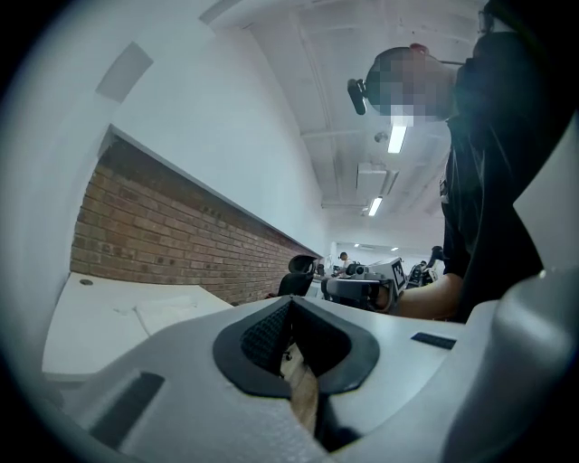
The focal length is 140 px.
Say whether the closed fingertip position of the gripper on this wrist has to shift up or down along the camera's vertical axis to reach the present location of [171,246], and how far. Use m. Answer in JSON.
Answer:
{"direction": "down", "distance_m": 0.058}

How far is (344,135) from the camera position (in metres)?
1.84

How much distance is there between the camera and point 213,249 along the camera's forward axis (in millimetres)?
1002

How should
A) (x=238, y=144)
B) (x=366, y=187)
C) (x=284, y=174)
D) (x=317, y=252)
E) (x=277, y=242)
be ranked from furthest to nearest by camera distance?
(x=317, y=252)
(x=366, y=187)
(x=277, y=242)
(x=284, y=174)
(x=238, y=144)

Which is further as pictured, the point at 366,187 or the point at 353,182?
the point at 353,182

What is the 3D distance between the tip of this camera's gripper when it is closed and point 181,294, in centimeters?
86.9

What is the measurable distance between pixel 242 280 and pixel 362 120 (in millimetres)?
2798

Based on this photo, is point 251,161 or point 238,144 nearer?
point 238,144

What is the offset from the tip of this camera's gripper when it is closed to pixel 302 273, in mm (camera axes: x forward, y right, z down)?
(902, 99, 291)

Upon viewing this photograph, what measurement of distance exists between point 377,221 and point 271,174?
436.9cm

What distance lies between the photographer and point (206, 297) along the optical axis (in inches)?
27.68

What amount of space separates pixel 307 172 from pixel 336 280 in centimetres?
260.5

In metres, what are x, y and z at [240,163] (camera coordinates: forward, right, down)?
(0.991, -0.383, -0.519)

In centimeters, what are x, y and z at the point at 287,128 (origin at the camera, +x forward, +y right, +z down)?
(163.0, -1.8, -136.8)

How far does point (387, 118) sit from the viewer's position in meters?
1.47

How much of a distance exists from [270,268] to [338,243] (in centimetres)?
369.7

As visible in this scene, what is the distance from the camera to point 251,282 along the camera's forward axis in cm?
143.3

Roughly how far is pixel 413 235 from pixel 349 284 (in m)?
5.55

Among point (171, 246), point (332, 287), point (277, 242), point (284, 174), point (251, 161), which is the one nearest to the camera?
point (332, 287)

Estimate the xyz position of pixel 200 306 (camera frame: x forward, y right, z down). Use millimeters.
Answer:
(578, -454, 400)

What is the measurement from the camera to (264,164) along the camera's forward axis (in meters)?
1.28

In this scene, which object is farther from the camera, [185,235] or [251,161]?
[251,161]

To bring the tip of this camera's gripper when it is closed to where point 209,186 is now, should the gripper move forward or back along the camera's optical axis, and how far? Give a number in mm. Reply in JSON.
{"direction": "forward", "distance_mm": 668}

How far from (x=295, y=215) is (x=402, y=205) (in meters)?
3.96

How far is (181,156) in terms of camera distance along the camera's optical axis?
578 mm

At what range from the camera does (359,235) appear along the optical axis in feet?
14.49

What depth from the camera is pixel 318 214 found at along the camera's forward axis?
3659 mm
